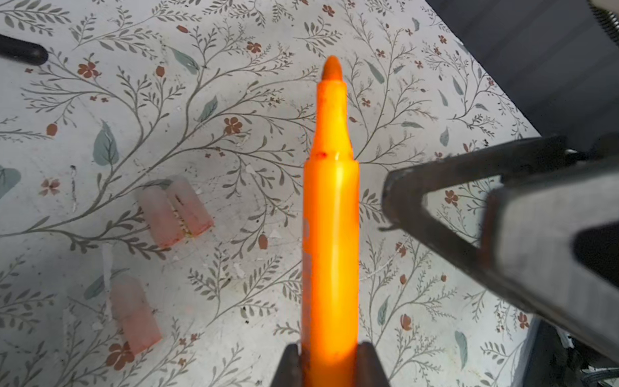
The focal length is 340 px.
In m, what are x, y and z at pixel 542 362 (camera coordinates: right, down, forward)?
(0.220, 0.147, 0.319)

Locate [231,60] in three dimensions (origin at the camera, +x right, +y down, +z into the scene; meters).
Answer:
(-0.070, -0.114, 0.307)

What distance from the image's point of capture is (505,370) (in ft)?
1.001

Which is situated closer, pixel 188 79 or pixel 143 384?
pixel 143 384

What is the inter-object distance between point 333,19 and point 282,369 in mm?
390

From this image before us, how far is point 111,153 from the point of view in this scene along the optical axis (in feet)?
0.772

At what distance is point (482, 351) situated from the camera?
30.2 cm

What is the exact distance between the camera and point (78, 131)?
232 millimetres

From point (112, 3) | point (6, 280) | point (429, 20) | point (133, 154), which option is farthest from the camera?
point (429, 20)

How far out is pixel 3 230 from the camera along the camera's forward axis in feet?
0.650

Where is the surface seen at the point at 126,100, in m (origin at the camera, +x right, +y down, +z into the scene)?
(-0.134, -0.065, 0.253)

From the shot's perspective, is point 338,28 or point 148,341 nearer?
point 148,341

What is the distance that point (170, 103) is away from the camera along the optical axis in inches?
10.48

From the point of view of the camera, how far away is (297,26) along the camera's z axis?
1.184 feet

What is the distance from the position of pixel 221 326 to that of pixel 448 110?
352 millimetres

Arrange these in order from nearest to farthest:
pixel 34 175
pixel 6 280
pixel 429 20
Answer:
pixel 6 280, pixel 34 175, pixel 429 20

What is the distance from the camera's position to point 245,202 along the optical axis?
0.262 metres

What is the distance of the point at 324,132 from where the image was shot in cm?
8.8

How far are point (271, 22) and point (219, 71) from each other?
0.302ft

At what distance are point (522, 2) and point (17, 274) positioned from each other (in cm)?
63.7

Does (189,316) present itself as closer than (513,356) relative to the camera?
Yes

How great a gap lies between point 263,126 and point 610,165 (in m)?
0.256

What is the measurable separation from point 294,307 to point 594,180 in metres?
0.212
